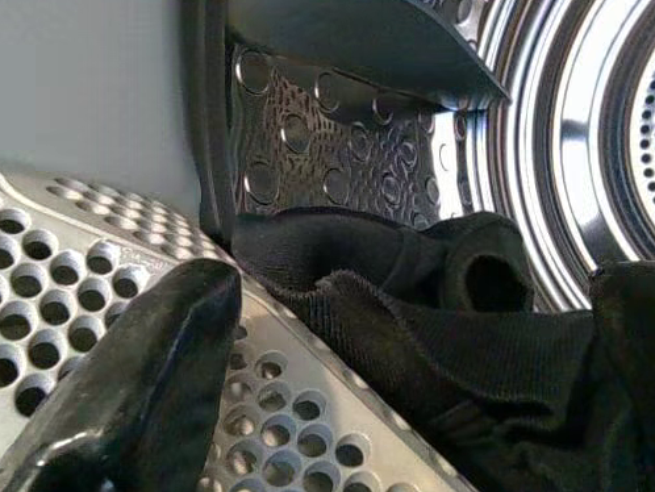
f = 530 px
Q: Is the separation between the surface at x=225, y=447 and the camera under 6.5 centimetres? True or false?
A: False.
Q: What distance separates the surface at x=17, y=188 from the camera? Round it.
A: Roughly 12 centimetres.
Q: From this vantage point, how far off is the surface at x=83, y=113? Round it.
A: Roughly 16 centimetres.
Q: Can you see whether the surface at x=147, y=338 or the surface at x=161, y=25 is farther from the camera?
A: The surface at x=161, y=25.
Q: What's the distance from my viewpoint to the surface at x=8, y=234? Round it.
A: Roughly 11 centimetres.
Q: What is the distance between the camera and the surface at x=175, y=3? Round it.
A: Roughly 19 centimetres.
